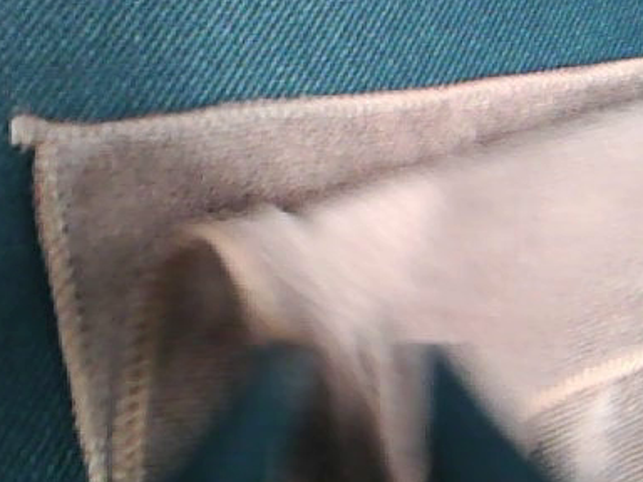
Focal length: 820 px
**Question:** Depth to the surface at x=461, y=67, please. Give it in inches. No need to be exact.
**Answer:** Approximately 8in.

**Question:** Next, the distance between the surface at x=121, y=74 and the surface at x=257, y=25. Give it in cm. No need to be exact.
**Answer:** Approximately 3cm.

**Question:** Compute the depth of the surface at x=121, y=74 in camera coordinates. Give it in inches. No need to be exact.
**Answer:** Approximately 7in.

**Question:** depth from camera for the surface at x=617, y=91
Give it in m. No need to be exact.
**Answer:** Approximately 0.22m.

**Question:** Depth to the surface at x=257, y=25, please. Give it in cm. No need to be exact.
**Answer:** Approximately 18cm.

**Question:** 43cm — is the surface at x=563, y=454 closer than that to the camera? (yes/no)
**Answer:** Yes.

